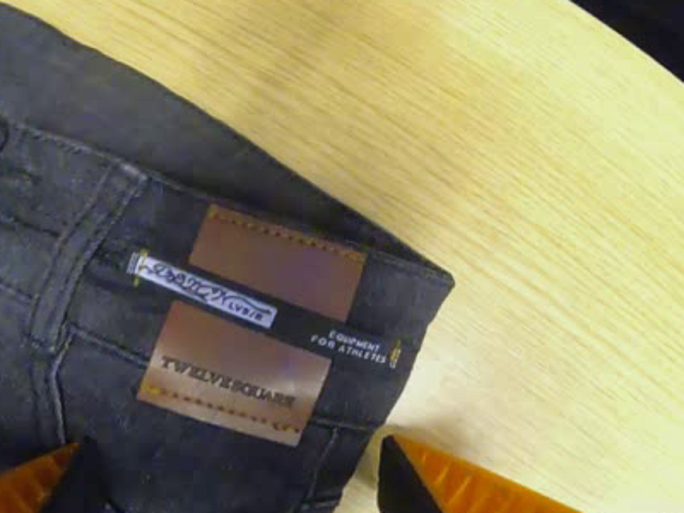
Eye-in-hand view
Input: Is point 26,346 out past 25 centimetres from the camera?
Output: no
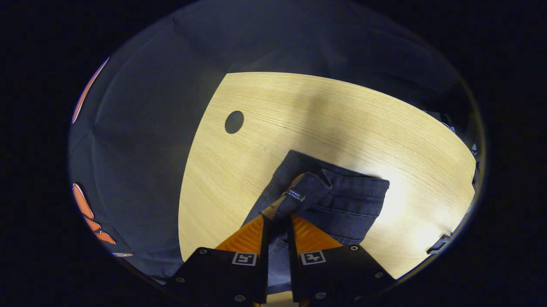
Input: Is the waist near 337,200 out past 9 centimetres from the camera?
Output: yes
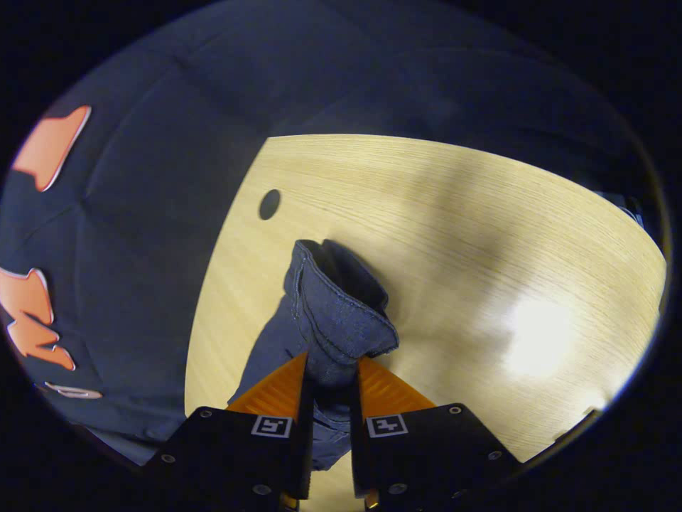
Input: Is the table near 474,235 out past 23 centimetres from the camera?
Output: no
